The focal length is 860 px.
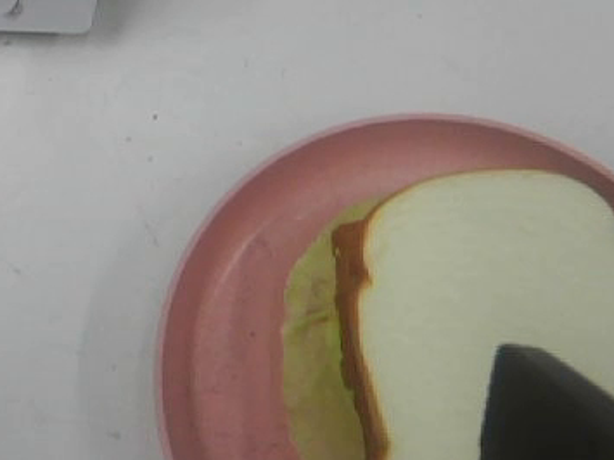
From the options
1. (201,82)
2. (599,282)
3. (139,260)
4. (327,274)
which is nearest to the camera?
(599,282)

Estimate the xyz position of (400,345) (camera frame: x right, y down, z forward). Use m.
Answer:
(0.031, 0.038, 0.295)

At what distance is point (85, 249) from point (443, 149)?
0.515ft

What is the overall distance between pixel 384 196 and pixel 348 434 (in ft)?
0.351

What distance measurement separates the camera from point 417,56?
0.413 meters

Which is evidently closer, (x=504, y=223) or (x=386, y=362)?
(x=386, y=362)

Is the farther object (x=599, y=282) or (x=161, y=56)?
(x=161, y=56)

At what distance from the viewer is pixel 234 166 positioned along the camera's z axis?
1.256ft

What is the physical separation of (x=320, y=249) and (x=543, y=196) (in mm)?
84

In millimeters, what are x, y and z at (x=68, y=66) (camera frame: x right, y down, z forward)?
(-114, -78, 403)

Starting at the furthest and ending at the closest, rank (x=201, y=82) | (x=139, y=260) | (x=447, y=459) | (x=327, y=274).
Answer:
(x=201, y=82) → (x=139, y=260) → (x=327, y=274) → (x=447, y=459)

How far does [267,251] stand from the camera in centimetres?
35.8

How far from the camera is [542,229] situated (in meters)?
0.316

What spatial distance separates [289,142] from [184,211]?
58mm

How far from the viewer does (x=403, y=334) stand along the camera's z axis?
11.70 inches

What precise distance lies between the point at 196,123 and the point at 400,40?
107mm

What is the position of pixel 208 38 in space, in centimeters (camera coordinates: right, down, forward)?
(-4.8, -9.3, 41.3)

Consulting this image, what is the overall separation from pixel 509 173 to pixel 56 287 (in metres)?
0.186

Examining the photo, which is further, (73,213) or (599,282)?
(73,213)

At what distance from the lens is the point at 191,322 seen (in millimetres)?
338

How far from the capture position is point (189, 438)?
0.319 m

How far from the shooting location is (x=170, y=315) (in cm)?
32.4

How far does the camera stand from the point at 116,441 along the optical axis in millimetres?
329
